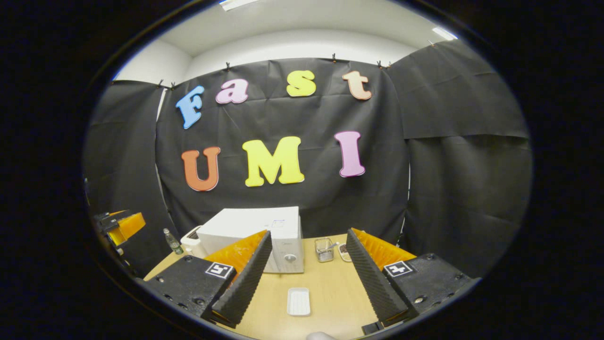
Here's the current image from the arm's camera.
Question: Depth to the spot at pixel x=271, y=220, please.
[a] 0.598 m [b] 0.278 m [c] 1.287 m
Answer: [a]

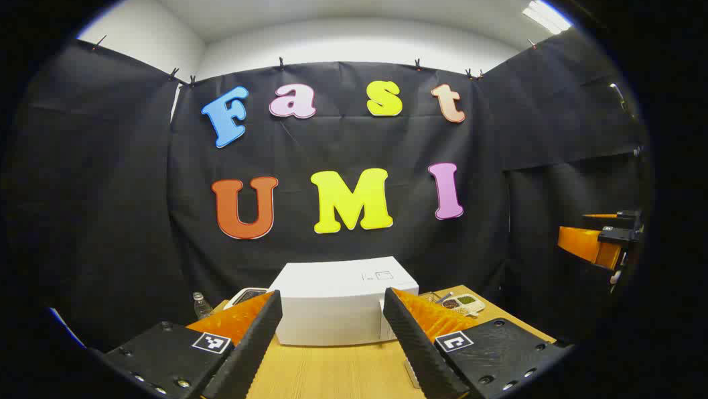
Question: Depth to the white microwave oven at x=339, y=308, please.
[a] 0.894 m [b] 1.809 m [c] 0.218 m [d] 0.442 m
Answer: [d]

